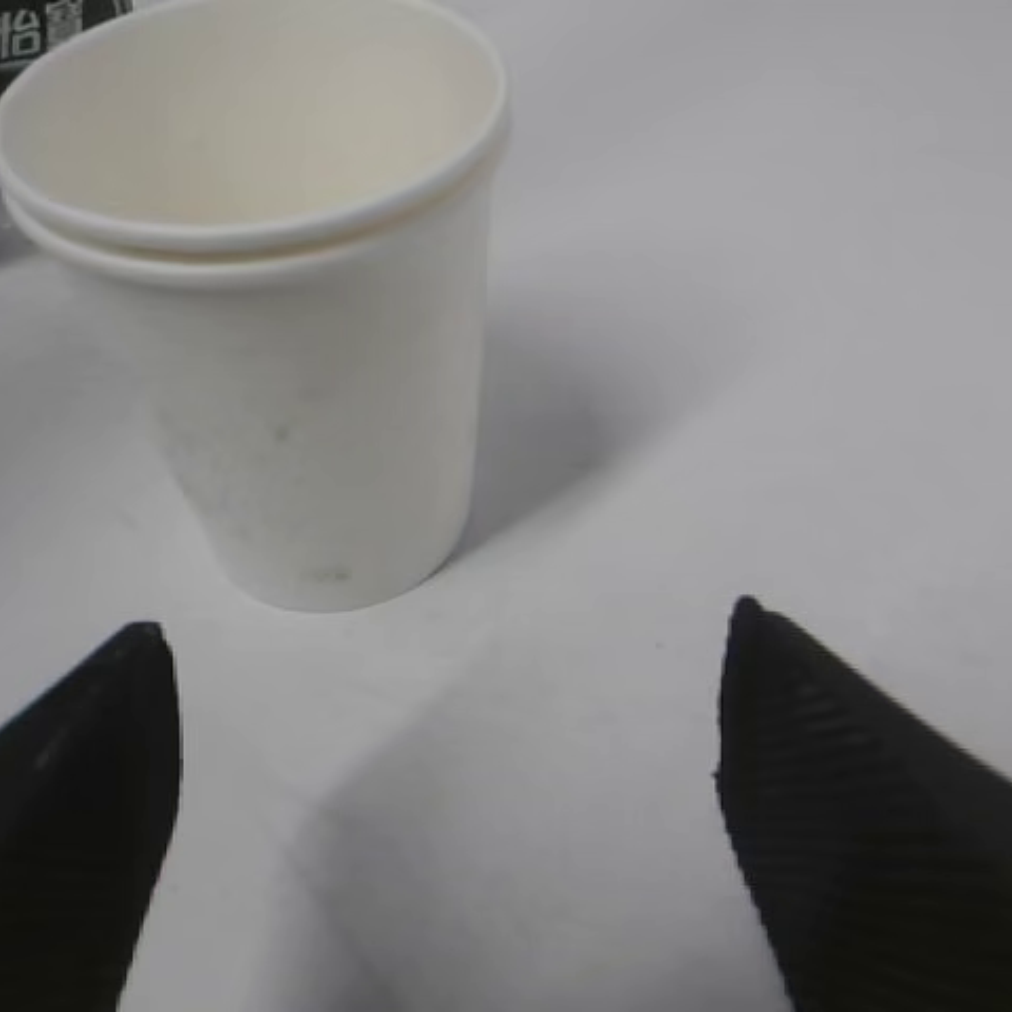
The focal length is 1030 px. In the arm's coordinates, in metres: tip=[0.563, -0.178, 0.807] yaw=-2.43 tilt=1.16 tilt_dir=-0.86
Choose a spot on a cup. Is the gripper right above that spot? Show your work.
Cup: pixel (275, 317)
Where the gripper would land: (445, 857)
Gap right in the picture ~ -0.021 m
Gap up in the picture ~ 0.039 m
Picture right, in the arm's axes = (cos(yaw), sin(yaw)) = (cos(-2.43), sin(-2.43)) = (-0.757, -0.653)
Picture up, in the arm's axes = (-sin(yaw), cos(yaw)) = (0.653, -0.757)
Move = gap right * picture right + gap up * picture up = -0.021 * (-0.757, -0.653) + 0.039 * (0.653, -0.757) = (0.041, -0.016) m
New position = tip + move = (0.563, -0.178) + (0.041, -0.016) = (0.604, -0.194) m
Distance to move = sqrt(0.041**2 + (-0.016)**2) = 0.044 m
Lined up (within 0.02 m)? 0.044 >= 0.02, so no
